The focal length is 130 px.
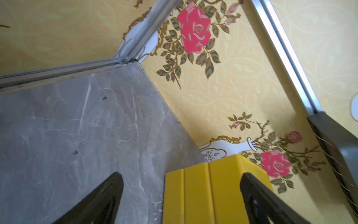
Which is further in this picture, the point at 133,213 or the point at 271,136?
the point at 271,136

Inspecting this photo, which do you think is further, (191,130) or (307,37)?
(191,130)

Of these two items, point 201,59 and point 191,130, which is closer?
point 201,59

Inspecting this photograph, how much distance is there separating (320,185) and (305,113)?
319 millimetres

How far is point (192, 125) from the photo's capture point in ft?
1.798

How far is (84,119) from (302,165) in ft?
2.314

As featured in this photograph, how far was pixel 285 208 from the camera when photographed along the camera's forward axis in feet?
0.199

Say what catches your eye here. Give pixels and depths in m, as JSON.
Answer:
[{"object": "cabinet", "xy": [203, 190], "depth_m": 0.262}]

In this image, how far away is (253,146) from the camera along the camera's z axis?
492mm

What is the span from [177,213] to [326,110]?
1.599ft

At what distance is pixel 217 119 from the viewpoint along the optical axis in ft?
1.629

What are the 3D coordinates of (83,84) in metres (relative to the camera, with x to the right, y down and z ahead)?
(-0.236, -0.056, 0.305)

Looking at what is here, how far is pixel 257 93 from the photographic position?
1.348 feet

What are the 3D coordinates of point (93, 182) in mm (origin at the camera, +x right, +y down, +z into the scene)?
(-167, 135, 242)

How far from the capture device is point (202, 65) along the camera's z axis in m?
0.434

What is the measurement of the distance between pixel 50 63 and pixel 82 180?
0.870ft

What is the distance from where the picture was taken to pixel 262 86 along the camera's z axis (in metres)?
0.399

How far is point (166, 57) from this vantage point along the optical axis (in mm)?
468
